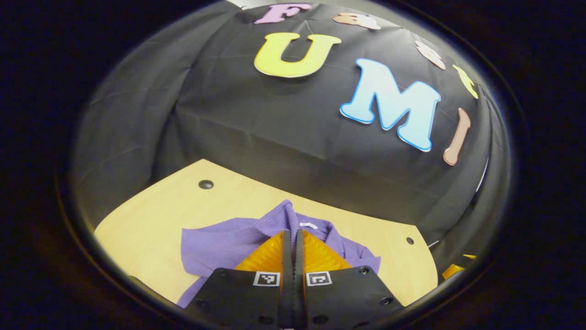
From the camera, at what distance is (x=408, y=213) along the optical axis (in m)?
0.536

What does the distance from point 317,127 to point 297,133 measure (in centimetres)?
7.8

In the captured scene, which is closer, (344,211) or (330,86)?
(330,86)

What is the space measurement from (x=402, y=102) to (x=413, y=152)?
0.231 m

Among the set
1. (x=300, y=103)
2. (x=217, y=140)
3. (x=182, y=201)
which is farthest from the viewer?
(x=217, y=140)

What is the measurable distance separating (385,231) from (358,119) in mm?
532

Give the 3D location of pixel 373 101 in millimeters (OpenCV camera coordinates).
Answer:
(302, -285, 435)

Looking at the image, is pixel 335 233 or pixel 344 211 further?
pixel 344 211

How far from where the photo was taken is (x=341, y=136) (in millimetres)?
505

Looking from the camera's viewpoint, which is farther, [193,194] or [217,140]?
[217,140]

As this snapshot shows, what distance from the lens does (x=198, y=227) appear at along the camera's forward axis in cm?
29.4

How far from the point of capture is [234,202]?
0.438 metres

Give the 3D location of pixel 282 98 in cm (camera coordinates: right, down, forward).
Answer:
(-3.9, -30.5, 50.8)

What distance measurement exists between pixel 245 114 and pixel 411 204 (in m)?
0.902

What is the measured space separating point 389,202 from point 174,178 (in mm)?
901

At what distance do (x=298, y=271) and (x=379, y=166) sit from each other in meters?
0.554

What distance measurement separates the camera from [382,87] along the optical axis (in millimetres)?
406

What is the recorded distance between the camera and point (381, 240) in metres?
0.420

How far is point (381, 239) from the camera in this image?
42.5cm

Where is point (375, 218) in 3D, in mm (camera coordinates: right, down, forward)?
(381, 263, 564)

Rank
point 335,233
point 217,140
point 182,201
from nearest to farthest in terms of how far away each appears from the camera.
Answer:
point 182,201 → point 335,233 → point 217,140

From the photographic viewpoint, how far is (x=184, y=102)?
0.616 metres

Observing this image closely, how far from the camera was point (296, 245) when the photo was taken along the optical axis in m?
0.106
